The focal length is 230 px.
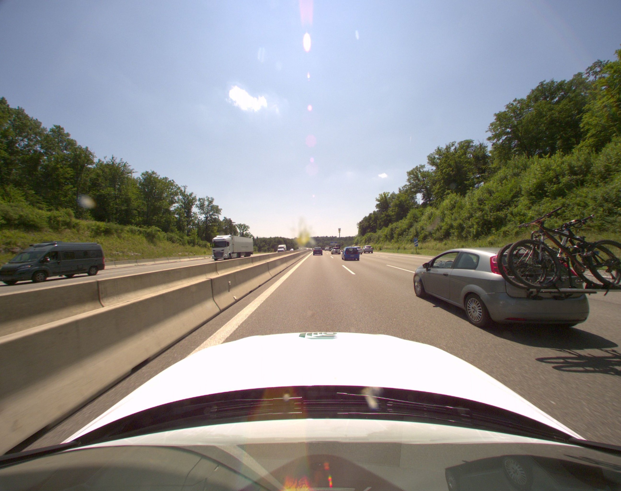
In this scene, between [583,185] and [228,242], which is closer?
[583,185]

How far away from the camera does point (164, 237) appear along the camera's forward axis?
53.0 m

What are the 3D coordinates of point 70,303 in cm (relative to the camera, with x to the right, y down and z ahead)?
(-483, 117, 460)

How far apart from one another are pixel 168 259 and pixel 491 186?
52.8 meters

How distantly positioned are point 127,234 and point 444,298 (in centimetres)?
5412

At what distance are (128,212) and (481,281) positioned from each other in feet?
249

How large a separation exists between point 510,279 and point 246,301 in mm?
5961

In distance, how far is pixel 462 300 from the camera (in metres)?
4.79

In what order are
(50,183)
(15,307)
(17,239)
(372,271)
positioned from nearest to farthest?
(15,307) < (372,271) < (17,239) < (50,183)

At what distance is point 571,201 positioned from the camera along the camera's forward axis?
21.8m

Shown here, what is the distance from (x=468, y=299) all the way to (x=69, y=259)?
23713 millimetres

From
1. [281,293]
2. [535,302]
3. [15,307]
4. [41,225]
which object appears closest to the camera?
[535,302]

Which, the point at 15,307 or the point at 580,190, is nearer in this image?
the point at 15,307

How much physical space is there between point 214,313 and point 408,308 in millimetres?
4469

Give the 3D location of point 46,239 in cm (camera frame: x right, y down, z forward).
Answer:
(-3301, -62, 2862)

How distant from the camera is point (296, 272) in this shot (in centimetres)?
1412

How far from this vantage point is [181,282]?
8.25 meters

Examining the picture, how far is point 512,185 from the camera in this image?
2970 centimetres

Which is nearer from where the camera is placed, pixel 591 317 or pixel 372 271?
pixel 591 317

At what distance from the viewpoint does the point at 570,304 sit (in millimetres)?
2864

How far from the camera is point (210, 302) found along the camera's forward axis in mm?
5297

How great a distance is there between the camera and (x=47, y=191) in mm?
56684

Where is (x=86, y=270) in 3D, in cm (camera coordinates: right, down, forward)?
(-1744, 200, 1777)
